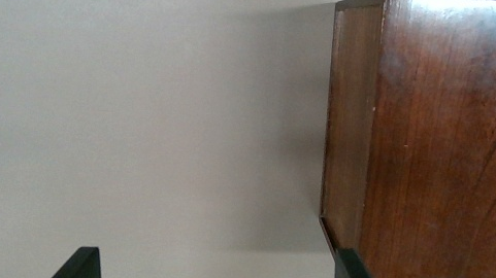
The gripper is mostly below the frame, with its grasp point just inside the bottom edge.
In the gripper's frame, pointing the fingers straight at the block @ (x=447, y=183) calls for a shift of 226 millimetres to the right and 29 millimetres down.
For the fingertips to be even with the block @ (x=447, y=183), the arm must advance 254 millimetres.
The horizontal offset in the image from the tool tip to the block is 226 millimetres to the right.
